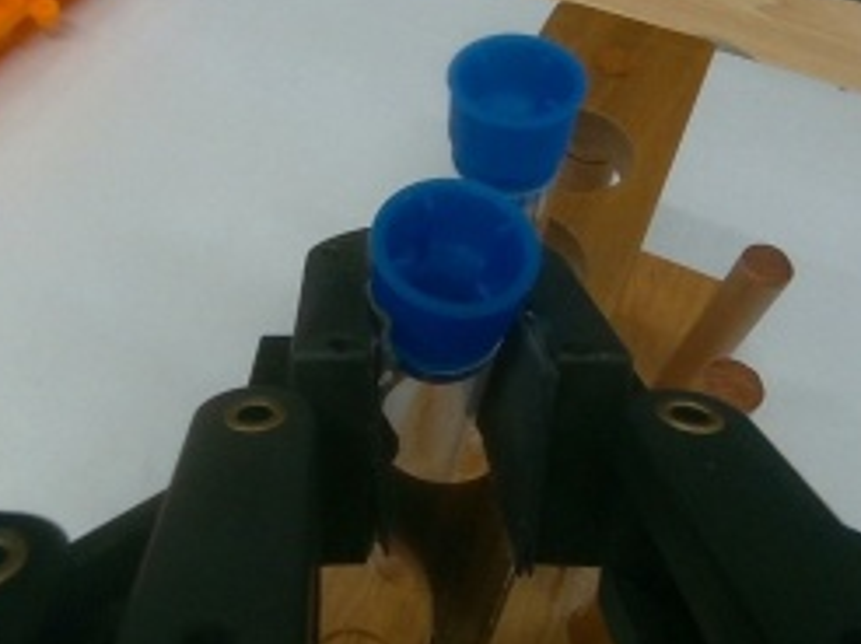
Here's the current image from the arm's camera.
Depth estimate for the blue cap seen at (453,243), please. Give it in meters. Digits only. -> 0.083
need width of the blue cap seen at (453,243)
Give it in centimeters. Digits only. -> 1.7
